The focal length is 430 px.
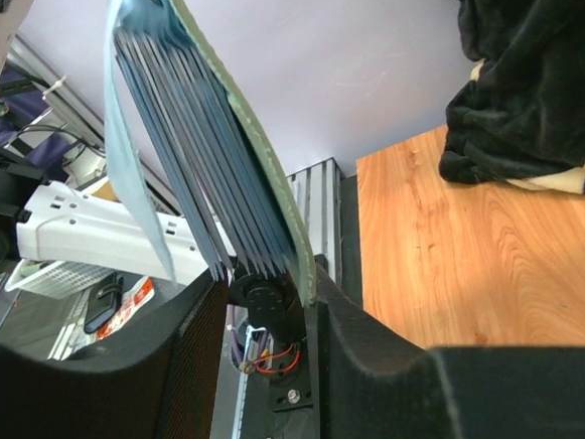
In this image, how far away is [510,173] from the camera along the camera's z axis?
47.3cm

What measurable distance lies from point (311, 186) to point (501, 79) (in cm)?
33.6

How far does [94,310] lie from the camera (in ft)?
2.501

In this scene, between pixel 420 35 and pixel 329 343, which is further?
pixel 420 35

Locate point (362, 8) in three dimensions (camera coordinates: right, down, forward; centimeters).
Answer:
(9.1, -27.2, 55.6)

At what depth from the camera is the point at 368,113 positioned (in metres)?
0.661

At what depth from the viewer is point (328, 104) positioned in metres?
0.655

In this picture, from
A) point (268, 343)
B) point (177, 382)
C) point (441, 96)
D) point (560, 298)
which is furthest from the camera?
point (441, 96)

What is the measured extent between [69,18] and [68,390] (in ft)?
2.185

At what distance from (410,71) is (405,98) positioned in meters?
0.041

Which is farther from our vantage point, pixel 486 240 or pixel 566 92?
pixel 486 240

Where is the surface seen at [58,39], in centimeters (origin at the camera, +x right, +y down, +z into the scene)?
(-32.8, -25.2, 59.5)

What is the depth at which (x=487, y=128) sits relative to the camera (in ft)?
1.560

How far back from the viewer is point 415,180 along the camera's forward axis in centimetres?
58.7

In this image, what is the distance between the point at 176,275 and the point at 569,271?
0.364m

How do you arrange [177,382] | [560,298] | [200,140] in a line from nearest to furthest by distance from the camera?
[177,382] → [200,140] → [560,298]

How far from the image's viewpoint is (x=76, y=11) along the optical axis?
56.8cm

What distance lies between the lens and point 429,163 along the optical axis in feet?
1.952

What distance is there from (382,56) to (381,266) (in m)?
0.291

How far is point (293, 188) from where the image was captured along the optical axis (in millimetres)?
720

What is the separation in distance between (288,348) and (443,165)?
0.942ft

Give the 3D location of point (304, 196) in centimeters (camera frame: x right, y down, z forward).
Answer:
(1.9, -3.6, 69.6)

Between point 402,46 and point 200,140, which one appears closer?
point 200,140
